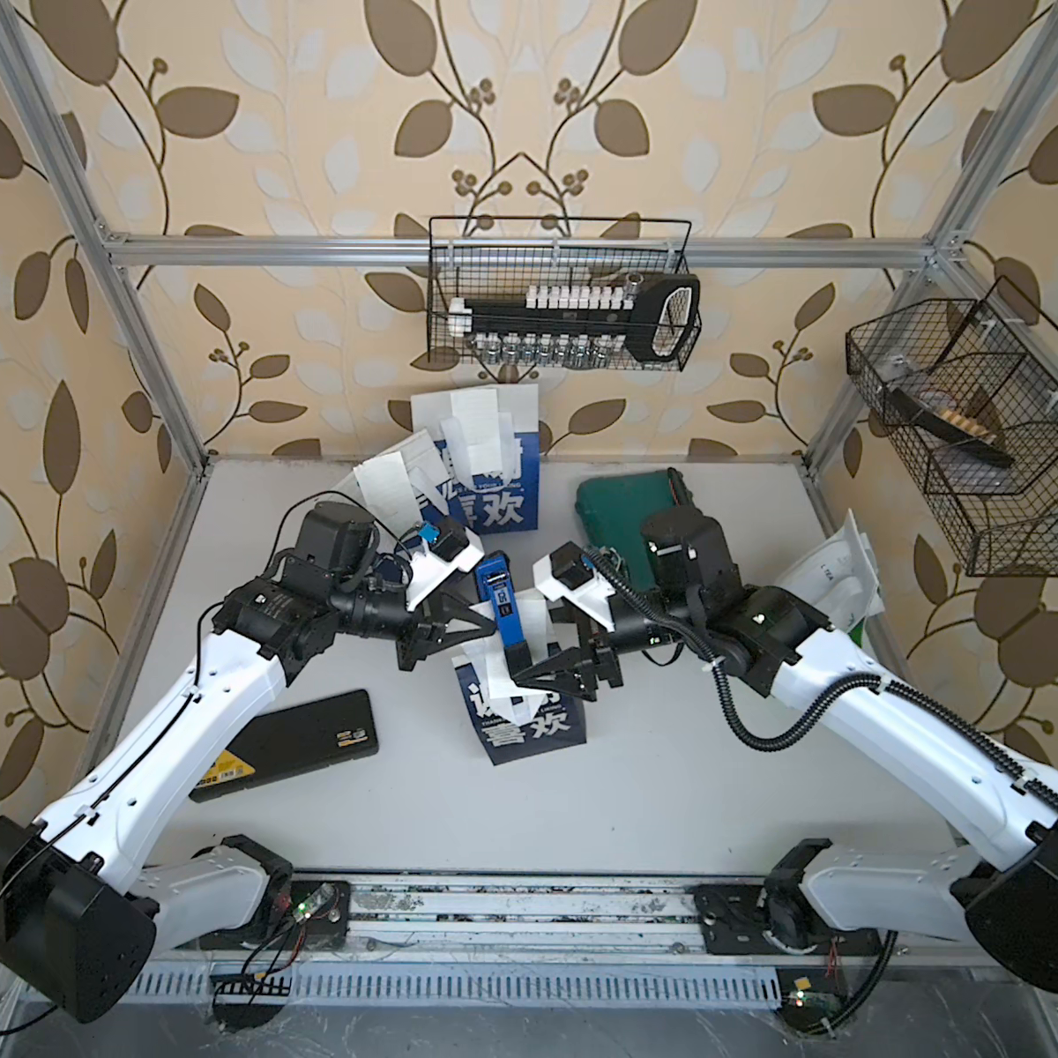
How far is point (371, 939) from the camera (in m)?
0.742
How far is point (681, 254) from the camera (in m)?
0.913
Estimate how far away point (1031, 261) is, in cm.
80.1
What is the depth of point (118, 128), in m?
0.828
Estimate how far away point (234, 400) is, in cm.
116.7
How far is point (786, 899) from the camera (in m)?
0.658
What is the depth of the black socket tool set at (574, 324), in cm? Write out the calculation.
Physical span: about 10.8 cm
Opposite edges: (574, 284), (574, 363)
Apparent span = 363 - 284 = 79 px
Focal length: about 650 px
Distance = focal length * physical span / apparent span = 650 * 10.8 / 79 = 88.9 cm
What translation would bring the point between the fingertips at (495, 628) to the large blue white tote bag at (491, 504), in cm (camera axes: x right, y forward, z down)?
1.1, 38.4, -14.1
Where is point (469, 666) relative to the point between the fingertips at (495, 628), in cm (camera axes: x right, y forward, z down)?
-2.7, 5.0, 5.1
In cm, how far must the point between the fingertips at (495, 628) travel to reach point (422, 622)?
10.7
